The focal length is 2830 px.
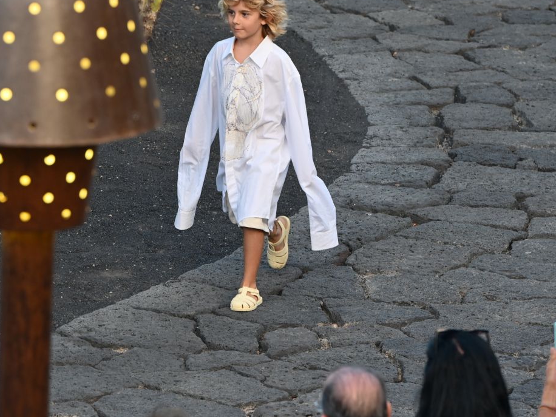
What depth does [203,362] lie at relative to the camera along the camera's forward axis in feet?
37.1

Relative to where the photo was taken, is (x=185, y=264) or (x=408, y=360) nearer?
(x=408, y=360)

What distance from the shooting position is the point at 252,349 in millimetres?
11569

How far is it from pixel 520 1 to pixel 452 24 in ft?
2.98

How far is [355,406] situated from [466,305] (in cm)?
542

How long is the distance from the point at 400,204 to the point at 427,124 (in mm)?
2247

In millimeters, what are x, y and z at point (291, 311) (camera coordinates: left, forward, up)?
(-59, 12284, -444)

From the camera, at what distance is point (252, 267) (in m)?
12.2

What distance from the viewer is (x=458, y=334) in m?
7.28

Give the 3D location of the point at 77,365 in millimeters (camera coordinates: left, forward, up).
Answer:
(793, 11187, -622)

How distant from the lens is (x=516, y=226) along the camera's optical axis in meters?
14.0

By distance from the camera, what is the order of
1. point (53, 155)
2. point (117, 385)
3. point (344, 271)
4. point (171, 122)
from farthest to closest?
point (171, 122) → point (344, 271) → point (117, 385) → point (53, 155)

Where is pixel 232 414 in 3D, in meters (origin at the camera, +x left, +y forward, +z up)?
(0.17, 10.40, -0.75)

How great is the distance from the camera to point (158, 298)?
1252cm

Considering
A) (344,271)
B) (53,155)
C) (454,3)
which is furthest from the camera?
(454,3)

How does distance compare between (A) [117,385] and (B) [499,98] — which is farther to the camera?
(B) [499,98]

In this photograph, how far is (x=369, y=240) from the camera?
1373 centimetres

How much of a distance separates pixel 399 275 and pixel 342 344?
1351 mm

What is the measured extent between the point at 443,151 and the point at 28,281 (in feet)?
38.2

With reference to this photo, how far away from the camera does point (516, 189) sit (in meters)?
14.9

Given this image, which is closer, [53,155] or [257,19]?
[53,155]

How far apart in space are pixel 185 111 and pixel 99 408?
266 inches

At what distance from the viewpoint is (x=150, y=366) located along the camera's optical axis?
36.9 feet
